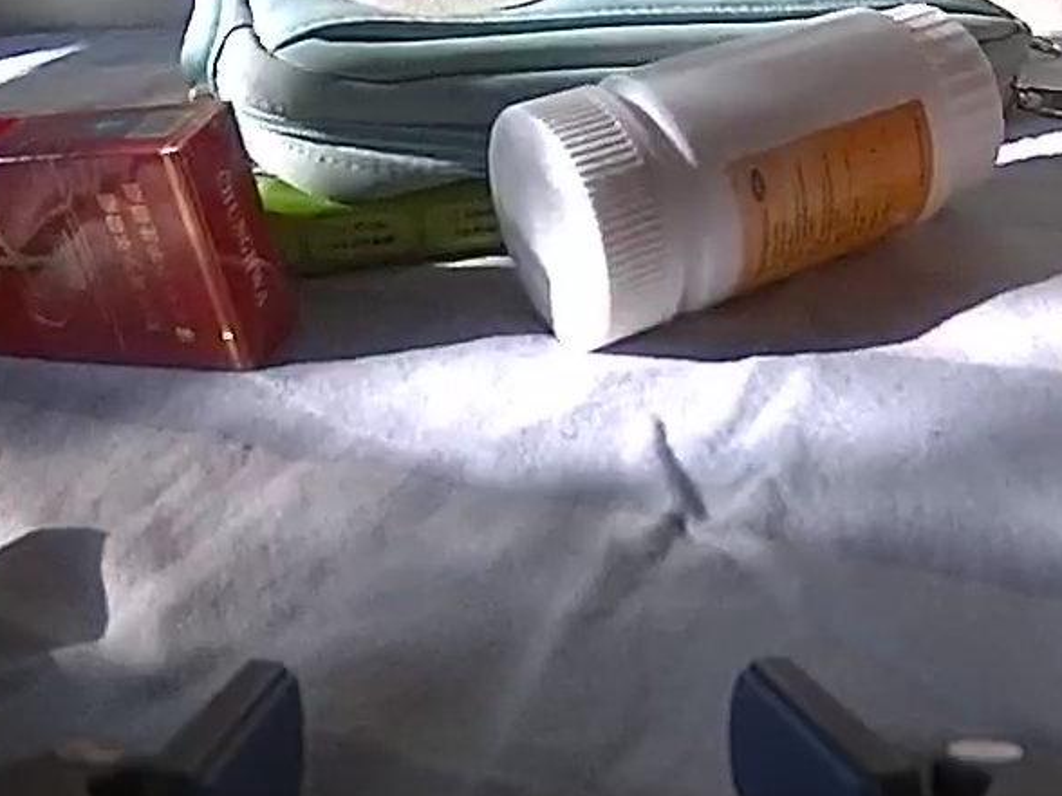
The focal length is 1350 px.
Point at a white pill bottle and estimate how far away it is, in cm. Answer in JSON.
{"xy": [656, 192], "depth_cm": 24.7}
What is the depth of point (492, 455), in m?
0.24
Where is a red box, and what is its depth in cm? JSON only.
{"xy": [94, 233], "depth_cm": 28.2}
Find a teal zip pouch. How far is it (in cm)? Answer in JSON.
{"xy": [365, 69], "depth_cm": 29.1}
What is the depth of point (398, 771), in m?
0.18
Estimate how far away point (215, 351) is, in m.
0.29
